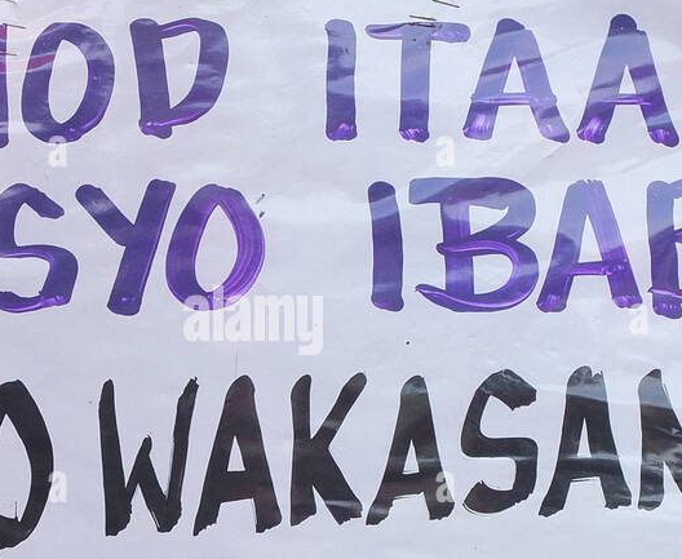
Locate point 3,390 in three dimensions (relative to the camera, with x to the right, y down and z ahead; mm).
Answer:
(-300, 99, 1468)

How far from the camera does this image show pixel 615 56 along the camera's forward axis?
154cm

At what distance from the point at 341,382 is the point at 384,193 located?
0.58 ft

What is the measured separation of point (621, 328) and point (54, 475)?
0.51 m

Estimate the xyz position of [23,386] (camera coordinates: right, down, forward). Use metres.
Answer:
(-0.28, 0.10, 1.47)

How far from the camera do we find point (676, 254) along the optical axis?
1477mm

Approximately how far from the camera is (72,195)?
4.95 feet

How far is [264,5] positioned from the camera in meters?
1.55

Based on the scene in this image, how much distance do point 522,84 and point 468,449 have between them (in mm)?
338

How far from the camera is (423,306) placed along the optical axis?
147 cm

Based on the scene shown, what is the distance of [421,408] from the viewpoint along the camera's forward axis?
1448 millimetres

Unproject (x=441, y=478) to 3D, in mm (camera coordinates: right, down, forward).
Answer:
(86, 171, 1432)

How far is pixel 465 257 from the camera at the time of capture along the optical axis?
1479mm

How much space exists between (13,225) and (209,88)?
0.22 meters

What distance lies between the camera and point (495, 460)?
1436mm

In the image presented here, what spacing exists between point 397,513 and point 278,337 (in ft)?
0.60

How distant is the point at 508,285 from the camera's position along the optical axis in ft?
4.83
